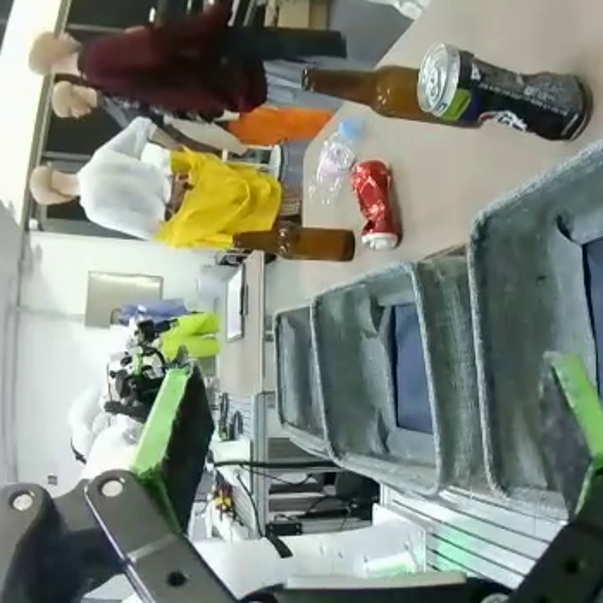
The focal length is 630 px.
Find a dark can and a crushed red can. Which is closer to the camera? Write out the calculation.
Dark can: at (469, 92), depth ≈ 44.8 cm
Crushed red can: at (374, 192), depth ≈ 84.3 cm
Comparison: 44.8 < 84.3
Closer to the camera: dark can
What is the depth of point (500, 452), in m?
0.435
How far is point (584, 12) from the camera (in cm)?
48.7
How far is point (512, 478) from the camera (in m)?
0.427
